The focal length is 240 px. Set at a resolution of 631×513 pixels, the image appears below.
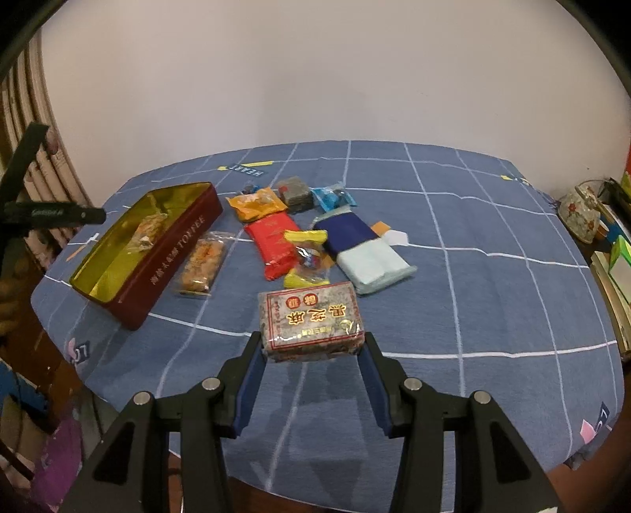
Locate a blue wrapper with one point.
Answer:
[333,197]

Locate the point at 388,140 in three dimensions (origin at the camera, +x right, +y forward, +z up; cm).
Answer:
(18.0, 48.3, 30.8)

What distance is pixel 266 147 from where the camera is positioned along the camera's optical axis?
0.548 m

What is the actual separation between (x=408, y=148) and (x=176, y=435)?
60.0 cm

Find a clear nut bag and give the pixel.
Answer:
(201, 266)

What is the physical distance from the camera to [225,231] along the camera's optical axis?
1.040ft

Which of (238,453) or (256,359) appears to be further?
(238,453)

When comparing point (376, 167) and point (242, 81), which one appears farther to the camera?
point (242, 81)

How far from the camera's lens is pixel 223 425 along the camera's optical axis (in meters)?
0.063

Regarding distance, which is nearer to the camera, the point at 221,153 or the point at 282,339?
the point at 282,339

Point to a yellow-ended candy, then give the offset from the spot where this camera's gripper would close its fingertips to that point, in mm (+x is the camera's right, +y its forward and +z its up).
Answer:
(307, 256), offset (-4, 93, 52)

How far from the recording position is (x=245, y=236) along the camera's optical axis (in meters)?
0.302

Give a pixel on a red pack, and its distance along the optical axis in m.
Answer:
(273, 245), 0.261 m

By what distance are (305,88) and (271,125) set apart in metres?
0.128

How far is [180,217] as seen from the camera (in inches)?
10.71

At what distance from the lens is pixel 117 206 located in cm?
50.6

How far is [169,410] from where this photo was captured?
0.065 meters

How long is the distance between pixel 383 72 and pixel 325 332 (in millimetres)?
542

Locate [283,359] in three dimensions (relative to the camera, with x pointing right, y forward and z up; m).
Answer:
(-0.013, 0.111, -0.042)

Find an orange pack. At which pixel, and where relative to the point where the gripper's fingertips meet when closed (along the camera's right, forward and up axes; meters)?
[256, 203], offset (-0.074, 0.184, 0.130)

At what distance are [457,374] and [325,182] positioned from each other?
0.331m

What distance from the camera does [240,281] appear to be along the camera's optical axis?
24.9 cm

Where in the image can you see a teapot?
[579, 211]
